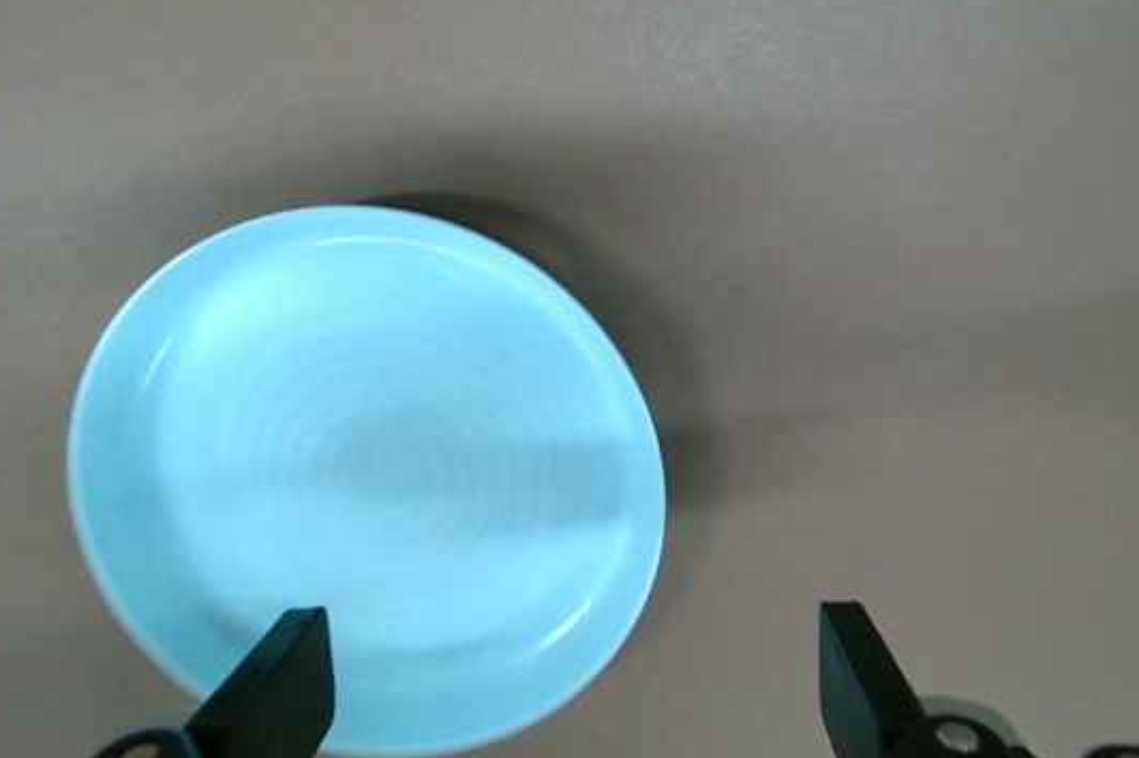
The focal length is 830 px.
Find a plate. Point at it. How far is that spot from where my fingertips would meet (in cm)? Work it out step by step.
Where the fingertips would meet: at (575, 619), depth ≈ 16.4 cm
Plate: at (371, 478), depth ≈ 27.6 cm
Forward = object depth - fingertip depth = 27.6 - 16.4 = 11.2 cm
Right of the fingertips ≈ -7.6 cm
Down from the fingertips ≈ -0.6 cm
Distance = √(forward² + right² + down²) = √(11.2² + (-7.6)² + (-0.6)²) = 13.5 cm
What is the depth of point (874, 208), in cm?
25.3
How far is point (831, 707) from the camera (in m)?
0.14
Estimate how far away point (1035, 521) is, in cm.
27.7
